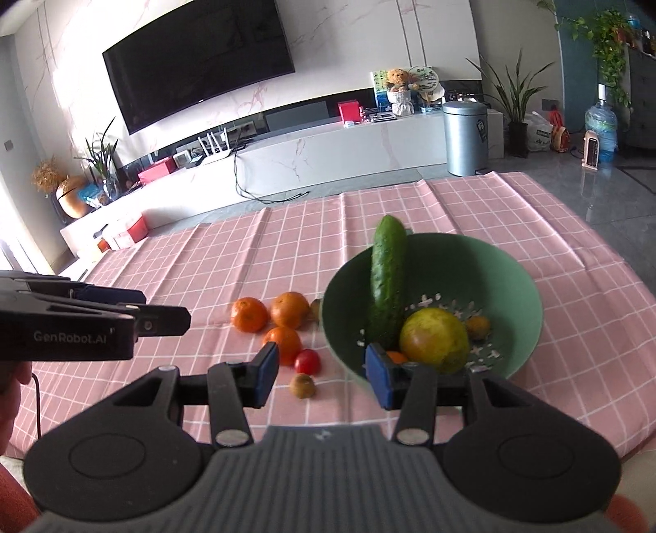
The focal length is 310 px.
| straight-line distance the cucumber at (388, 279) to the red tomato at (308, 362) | 0.113 meters |
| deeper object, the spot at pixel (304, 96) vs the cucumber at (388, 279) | the spot at pixel (304, 96) |
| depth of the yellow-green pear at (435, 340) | 0.239 meters |
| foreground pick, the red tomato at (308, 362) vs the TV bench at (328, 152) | the red tomato |
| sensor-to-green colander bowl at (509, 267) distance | 0.259 meters |
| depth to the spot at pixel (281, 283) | 0.441 meters |
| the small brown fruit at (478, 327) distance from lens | 0.278 meters |
